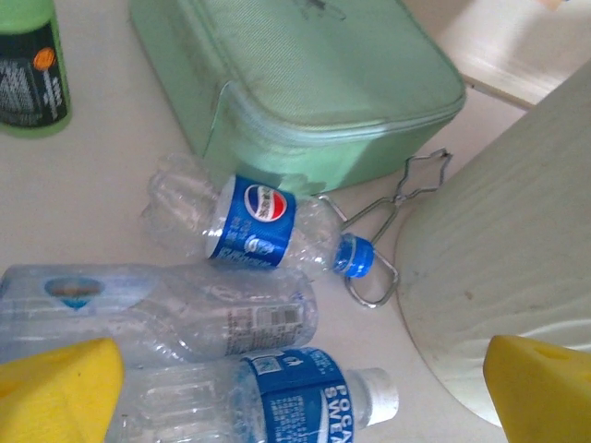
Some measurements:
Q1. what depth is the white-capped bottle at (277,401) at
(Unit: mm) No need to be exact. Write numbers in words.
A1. One hundred sixty-seven millimetres

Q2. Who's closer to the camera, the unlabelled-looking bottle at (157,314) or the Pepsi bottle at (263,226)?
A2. The unlabelled-looking bottle

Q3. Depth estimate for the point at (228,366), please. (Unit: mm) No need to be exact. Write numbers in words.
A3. One hundred eighty-one millimetres

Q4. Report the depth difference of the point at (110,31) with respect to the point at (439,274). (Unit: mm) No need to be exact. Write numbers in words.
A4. Fifty millimetres

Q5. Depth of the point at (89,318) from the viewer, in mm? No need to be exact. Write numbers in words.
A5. One hundred sixty-five millimetres

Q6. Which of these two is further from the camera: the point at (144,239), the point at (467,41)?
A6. The point at (467,41)

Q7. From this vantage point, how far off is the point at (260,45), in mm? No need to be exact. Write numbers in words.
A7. Two hundred thirty-four millimetres

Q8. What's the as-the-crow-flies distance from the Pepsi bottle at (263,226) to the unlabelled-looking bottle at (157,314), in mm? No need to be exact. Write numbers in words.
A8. Seventy-five millimetres

